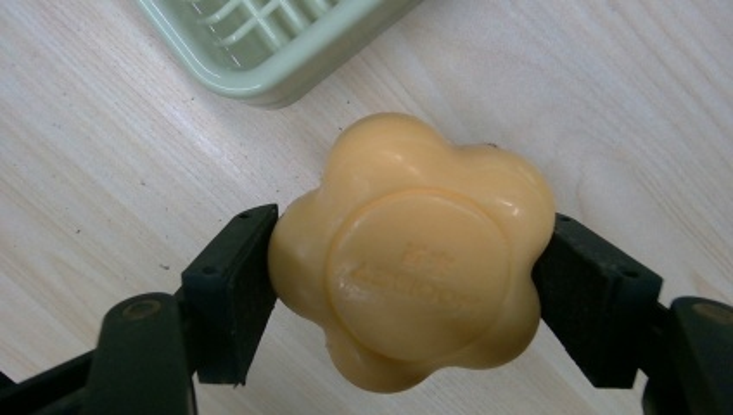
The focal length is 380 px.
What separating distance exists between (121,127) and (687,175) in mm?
227

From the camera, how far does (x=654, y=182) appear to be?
14.7 centimetres

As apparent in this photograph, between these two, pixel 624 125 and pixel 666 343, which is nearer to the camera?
pixel 666 343

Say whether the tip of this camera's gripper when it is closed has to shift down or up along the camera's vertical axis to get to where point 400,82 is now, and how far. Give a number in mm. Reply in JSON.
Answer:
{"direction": "up", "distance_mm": 54}

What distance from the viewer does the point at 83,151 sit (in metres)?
0.155

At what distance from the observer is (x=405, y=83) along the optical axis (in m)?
0.144

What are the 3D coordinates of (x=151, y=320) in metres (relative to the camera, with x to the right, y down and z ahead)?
(-0.036, 0.019, 0.062)

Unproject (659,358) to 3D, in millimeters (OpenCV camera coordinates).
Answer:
(50, 26, 63)

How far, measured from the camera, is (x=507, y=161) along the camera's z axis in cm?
7.7

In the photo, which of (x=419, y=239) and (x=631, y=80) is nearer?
(x=419, y=239)

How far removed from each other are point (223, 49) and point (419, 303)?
10.6 cm

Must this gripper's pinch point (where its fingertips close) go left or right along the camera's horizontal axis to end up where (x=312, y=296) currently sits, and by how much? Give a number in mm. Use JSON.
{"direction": "left", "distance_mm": 20}

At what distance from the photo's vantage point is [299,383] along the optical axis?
0.567 feet

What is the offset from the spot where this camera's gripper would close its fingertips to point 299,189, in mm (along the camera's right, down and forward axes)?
(-36, -14, 42)

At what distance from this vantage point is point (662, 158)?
0.145 m

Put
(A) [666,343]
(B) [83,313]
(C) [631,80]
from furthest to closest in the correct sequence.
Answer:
(B) [83,313]
(C) [631,80]
(A) [666,343]

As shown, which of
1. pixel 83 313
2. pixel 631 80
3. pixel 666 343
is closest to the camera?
pixel 666 343

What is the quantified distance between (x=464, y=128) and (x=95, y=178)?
6.06 inches

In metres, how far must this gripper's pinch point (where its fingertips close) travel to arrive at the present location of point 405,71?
0.066

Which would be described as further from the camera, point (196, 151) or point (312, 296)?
point (196, 151)

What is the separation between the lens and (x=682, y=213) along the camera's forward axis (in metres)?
0.149

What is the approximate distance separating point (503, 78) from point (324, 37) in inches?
2.89

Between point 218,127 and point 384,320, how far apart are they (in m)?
0.113

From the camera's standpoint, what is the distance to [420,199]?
2.75 inches

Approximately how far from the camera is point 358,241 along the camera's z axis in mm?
71

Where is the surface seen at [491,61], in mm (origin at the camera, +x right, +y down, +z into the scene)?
(47, -55, 141)

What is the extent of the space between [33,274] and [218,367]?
0.156 meters
